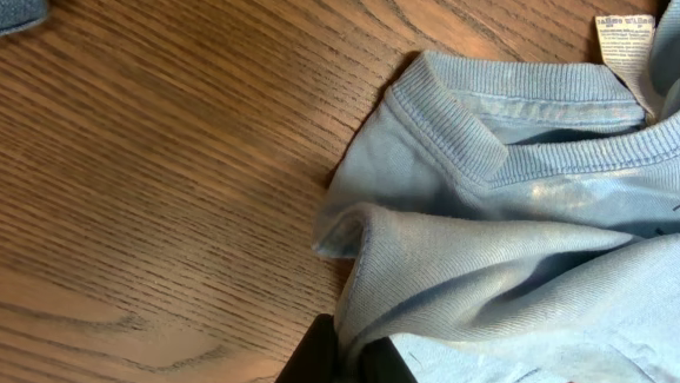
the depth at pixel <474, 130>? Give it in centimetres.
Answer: 14.2 centimeters
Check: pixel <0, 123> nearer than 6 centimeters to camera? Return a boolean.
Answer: false
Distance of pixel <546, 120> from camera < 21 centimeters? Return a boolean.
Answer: true
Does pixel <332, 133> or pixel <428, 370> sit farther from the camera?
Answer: pixel <428, 370>
